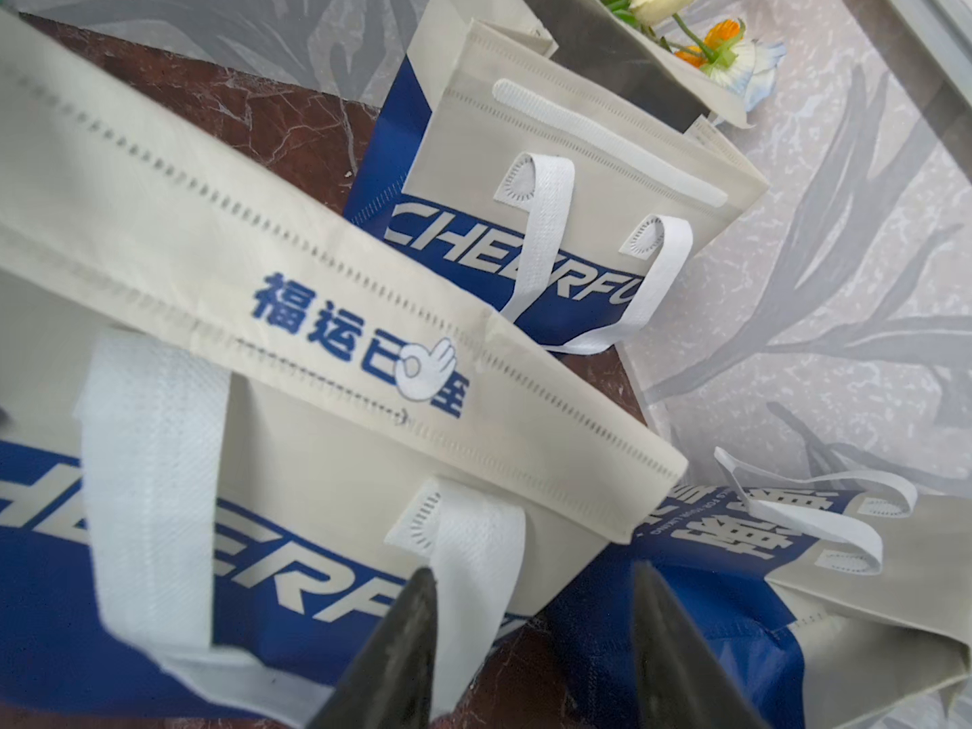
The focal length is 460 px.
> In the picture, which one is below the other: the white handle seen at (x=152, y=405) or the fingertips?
the fingertips
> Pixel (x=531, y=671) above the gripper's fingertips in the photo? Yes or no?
no
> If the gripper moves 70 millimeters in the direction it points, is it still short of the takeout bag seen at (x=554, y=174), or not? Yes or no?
yes
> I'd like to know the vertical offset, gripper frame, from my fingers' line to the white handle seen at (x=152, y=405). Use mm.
up 28 millimeters
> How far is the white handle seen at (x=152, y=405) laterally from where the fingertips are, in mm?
left 84 millimeters
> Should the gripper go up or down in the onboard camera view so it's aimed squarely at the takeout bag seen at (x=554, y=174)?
up
